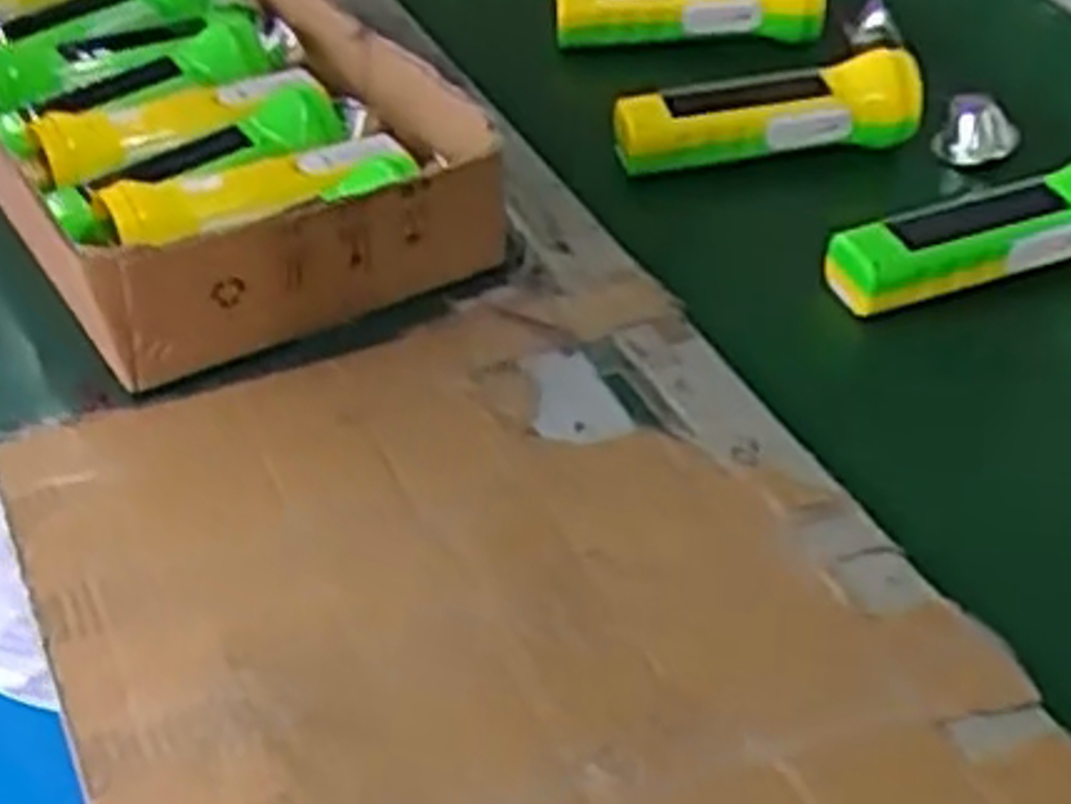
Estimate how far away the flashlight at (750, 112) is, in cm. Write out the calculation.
Edge pixels: (615, 151), (924, 89)
True size ~ 17.8 cm
Apparent size = sqrt((924 - 615)**2 + (151 - 89)**2) = 315 px
Focal length ~ 1400 px
Depth = focal length * true size / apparent size = 1400 * 17.8 / 315 = 79.1 cm
